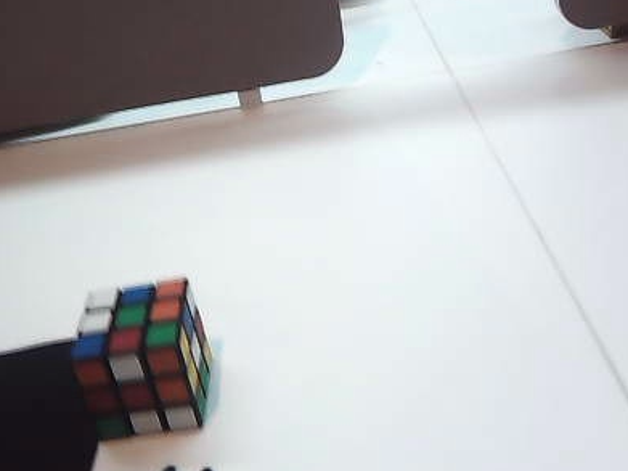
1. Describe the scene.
A scrambled puzzle cube with coloured square stickers sits on a white surface at the lower left, next to a black object. Dark panels with rounded corners stand along the top of the view. A thin seam line runs down the right side of the white surface.
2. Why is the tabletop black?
It isn't; it's white.
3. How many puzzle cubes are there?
There is one puzzle cube.
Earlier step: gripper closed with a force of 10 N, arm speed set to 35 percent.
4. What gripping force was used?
10 N.
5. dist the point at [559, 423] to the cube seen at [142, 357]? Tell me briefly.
Looks like 20.1 centimeters.
